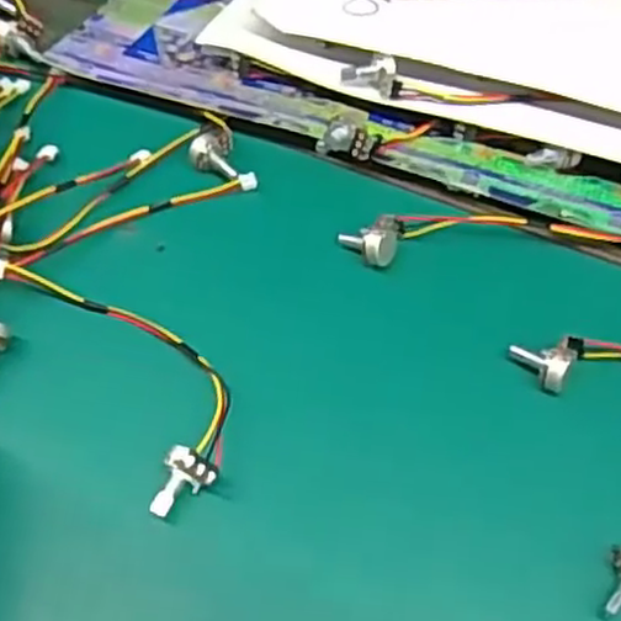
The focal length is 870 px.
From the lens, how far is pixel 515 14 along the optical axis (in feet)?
1.303

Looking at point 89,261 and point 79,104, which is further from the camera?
point 79,104

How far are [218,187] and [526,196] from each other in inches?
5.46

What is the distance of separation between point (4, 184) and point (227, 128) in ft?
0.336

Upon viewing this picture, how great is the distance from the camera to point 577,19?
15.60 inches

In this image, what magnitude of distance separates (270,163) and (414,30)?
0.094m

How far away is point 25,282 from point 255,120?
0.409 ft

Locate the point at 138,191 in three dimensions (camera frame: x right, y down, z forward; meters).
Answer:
(-0.079, -0.055, 0.401)

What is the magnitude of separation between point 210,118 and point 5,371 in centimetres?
14.5

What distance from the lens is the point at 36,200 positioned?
0.384 m

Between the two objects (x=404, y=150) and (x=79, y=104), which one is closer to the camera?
(x=404, y=150)

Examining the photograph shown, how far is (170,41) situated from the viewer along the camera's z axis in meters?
0.446

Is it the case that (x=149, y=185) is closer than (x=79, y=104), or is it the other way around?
(x=149, y=185)

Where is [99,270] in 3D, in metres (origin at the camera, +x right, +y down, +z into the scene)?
(-0.092, -0.018, 0.384)

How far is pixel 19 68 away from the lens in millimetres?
439

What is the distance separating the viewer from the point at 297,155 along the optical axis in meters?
0.402

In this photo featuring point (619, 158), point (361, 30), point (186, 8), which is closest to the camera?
point (619, 158)

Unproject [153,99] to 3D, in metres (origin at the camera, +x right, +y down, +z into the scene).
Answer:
(-0.076, -0.102, 0.419)

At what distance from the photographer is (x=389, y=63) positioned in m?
0.387

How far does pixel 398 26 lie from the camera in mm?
406

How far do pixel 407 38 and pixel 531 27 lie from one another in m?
0.059

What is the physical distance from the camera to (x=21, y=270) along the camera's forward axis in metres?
0.367

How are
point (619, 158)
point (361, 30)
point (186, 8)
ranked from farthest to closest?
1. point (186, 8)
2. point (361, 30)
3. point (619, 158)
